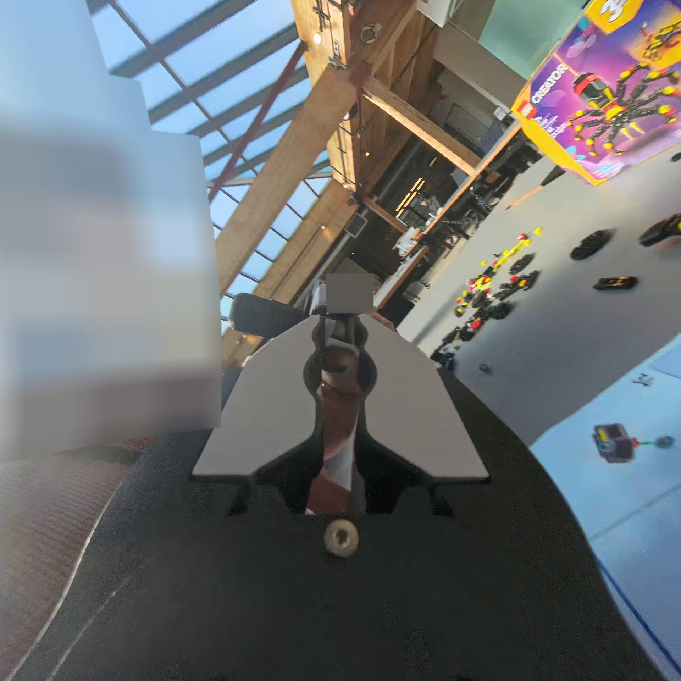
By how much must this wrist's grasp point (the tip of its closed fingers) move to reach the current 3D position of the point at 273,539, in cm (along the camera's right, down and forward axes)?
(-1.1, 4.4, -9.4)

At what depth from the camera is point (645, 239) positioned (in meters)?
0.195

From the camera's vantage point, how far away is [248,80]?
14.668 feet

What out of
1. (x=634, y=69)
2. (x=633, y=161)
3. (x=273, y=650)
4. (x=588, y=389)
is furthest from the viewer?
(x=633, y=161)

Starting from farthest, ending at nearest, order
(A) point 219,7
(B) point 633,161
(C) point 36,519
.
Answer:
(A) point 219,7 > (B) point 633,161 > (C) point 36,519

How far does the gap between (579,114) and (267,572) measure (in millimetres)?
446

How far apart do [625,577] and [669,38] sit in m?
0.351

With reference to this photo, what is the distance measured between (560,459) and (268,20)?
6065 millimetres

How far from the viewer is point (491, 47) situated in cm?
404.0

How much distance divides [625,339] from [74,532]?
1.311 feet

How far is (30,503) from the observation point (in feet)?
0.736

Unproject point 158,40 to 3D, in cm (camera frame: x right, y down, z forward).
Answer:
(-224.7, -369.5, 352.5)

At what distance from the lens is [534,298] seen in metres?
0.299

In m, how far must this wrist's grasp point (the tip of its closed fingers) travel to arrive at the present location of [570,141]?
0.382

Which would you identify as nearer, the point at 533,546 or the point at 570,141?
the point at 533,546

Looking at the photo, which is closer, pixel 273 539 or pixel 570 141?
pixel 273 539

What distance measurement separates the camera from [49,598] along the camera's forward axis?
0.593ft

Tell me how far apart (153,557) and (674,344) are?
0.221 metres

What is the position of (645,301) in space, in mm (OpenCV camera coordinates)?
(191, -24, 179)

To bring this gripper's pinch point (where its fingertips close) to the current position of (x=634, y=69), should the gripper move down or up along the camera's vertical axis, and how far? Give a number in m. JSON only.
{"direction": "up", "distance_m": 0.213}

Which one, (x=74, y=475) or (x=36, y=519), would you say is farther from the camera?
(x=74, y=475)

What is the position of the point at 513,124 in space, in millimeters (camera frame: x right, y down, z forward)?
(1348, -1679, 2223)

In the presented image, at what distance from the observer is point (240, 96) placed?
4569 mm

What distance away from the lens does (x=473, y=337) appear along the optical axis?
36.6cm

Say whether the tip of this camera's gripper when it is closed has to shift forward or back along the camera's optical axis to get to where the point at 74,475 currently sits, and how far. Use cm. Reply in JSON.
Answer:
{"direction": "forward", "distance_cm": 10.8}

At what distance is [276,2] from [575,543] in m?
6.077

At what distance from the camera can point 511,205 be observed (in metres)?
0.680
